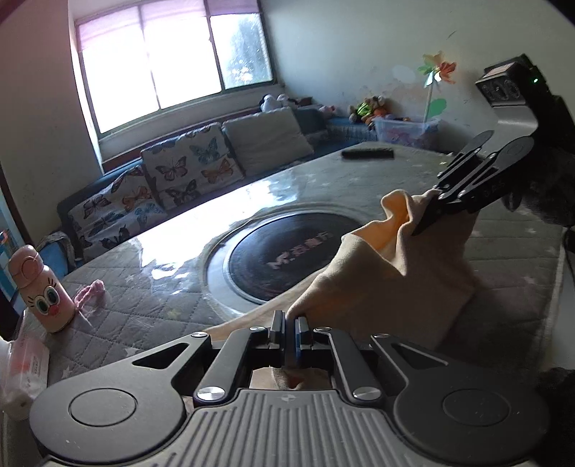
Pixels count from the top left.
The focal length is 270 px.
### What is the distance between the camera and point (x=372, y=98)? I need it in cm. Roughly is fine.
Point (x=372, y=98) is at a depth of 181 cm.

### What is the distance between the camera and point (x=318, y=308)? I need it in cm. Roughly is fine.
Point (x=318, y=308) is at a depth of 16 cm.

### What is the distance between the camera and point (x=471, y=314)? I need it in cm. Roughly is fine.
Point (x=471, y=314) is at a depth of 24 cm.

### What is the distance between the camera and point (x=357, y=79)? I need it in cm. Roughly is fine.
Point (x=357, y=79) is at a depth of 188 cm.

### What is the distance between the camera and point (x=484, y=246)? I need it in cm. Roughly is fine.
Point (x=484, y=246) is at a depth of 32 cm.

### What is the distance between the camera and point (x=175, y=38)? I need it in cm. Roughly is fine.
Point (x=175, y=38) is at a depth of 189 cm.

